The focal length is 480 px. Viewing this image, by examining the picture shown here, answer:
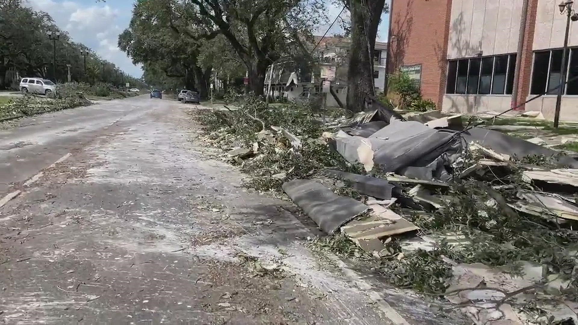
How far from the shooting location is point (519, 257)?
4473 mm

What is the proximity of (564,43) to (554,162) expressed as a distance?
44.1 feet

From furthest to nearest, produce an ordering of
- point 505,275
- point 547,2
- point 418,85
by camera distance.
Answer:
1. point 418,85
2. point 547,2
3. point 505,275

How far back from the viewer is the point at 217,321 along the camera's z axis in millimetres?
3463

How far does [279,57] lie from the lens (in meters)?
35.3

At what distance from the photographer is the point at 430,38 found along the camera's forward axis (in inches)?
1071

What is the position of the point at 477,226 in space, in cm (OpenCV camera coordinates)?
(222, 75, 562)

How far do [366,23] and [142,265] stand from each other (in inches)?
485

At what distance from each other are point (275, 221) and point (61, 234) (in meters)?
2.54

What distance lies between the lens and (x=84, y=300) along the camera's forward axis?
12.1 feet

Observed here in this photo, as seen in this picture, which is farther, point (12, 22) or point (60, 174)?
point (12, 22)

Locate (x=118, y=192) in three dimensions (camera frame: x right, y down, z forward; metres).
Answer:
(-2.60, 0.46, 7.28)

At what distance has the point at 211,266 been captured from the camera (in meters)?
4.50

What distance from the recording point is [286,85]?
61500 mm

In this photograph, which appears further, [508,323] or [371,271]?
[371,271]

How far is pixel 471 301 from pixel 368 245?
135cm

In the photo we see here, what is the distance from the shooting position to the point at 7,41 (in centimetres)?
5619

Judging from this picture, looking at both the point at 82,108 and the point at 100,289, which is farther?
the point at 82,108

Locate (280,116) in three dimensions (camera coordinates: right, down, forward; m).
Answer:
(-0.25, -1.33, 13.91)

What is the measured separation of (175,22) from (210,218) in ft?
98.8

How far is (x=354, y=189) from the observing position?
23.1 ft

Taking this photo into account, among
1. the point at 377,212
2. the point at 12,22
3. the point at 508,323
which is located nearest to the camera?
the point at 508,323

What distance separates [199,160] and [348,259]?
670cm
